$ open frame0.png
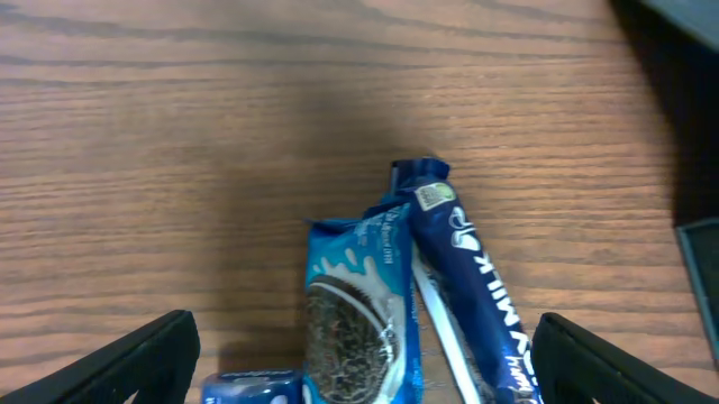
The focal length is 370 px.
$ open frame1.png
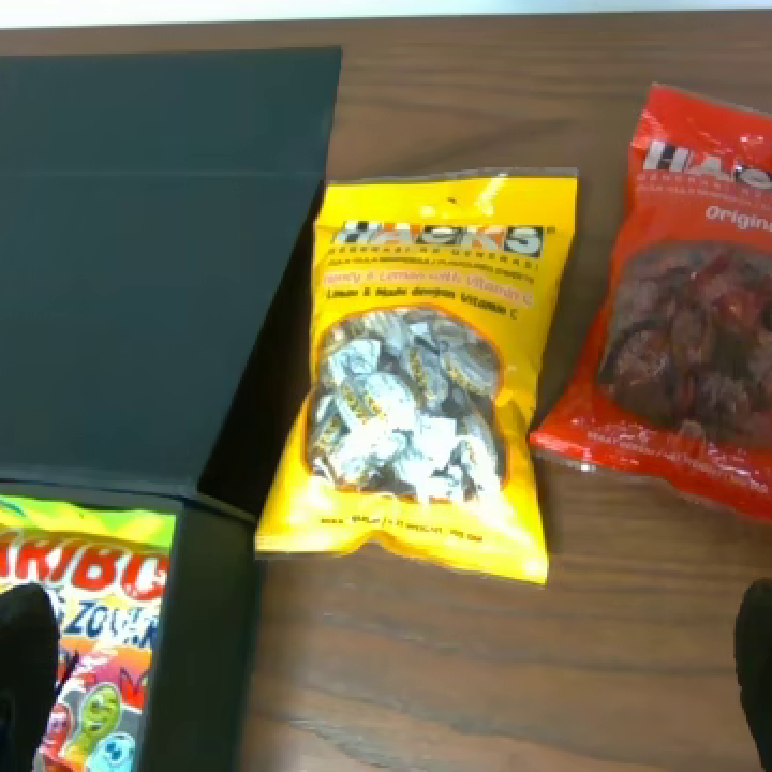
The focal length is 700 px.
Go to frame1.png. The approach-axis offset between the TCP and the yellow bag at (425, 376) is 16.8 cm.
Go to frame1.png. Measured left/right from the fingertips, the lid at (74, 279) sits 13.3 cm left.
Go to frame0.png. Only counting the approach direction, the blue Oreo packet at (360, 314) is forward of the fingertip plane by 3.0 cm.
